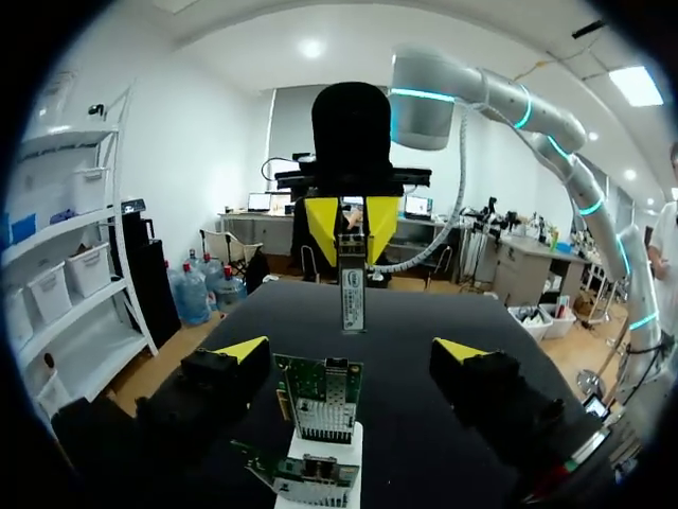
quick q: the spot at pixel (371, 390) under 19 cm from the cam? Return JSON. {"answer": false}
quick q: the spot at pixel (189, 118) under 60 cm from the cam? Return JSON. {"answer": false}
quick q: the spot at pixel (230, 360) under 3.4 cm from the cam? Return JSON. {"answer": false}
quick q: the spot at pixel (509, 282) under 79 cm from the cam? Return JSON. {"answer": false}
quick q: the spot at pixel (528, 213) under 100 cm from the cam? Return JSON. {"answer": false}
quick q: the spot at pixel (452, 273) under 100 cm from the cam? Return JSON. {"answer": false}
